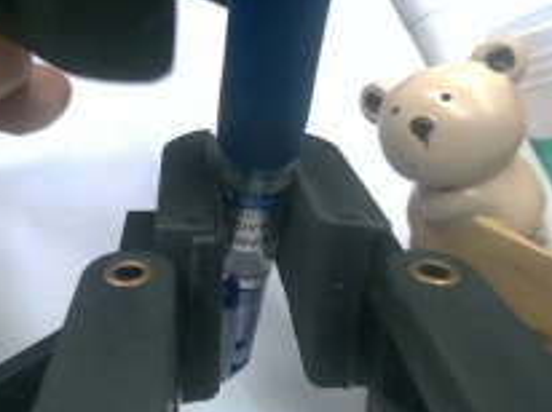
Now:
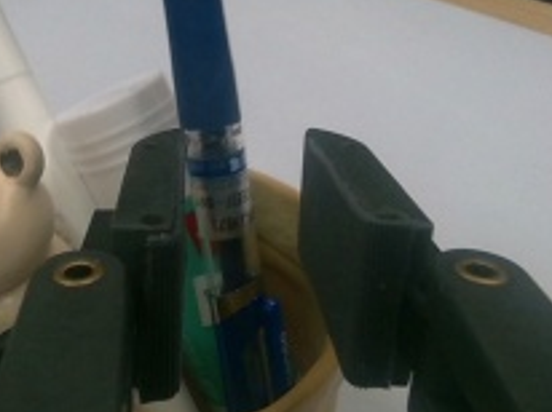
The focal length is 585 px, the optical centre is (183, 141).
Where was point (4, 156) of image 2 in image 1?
[492, 56]
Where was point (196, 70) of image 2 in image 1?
moved
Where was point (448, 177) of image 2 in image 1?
out of view
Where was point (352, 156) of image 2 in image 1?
on the gripper
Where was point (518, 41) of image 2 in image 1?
out of view
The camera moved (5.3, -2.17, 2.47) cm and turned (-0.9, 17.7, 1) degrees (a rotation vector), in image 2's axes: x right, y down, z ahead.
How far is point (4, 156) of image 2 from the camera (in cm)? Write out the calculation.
Match in image 1: (492, 56)
Lens distortion: small
With the camera's turn undone = (492, 56) rotated by (0.9, -17.7, -1) degrees = (287, 52)
Parallax in x = 287 - 4 = 283 px
Pixels from centre = 287 - 183 = 104 px
Depth = (focal length × move right - pixels from centre × move ahead) / parallax = (585 × 5.3 - 104 × 2.47) / 283 = (3100.5 - 256.88) / 283 = 2843.62 / 283 = 10.0 cm
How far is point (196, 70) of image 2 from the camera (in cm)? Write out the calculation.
Match in image 1: it moved, so can't triangulate
Depth ≈ 9.4 cm
